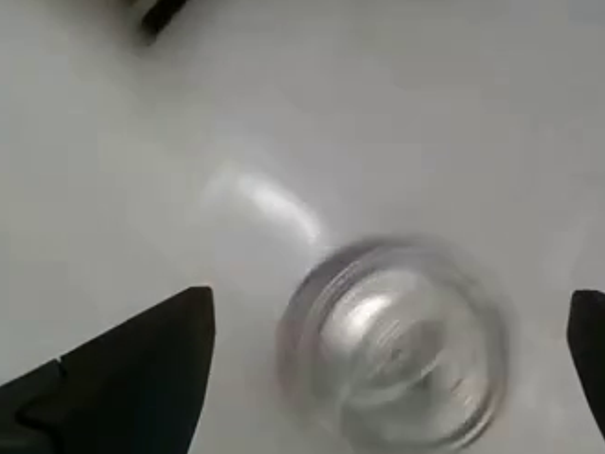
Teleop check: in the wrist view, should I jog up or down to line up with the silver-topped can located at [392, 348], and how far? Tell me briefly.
It's 8.6 centimeters down.
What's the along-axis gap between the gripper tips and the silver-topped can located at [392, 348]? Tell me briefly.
Roughly 12.0 centimeters ahead of the tips.
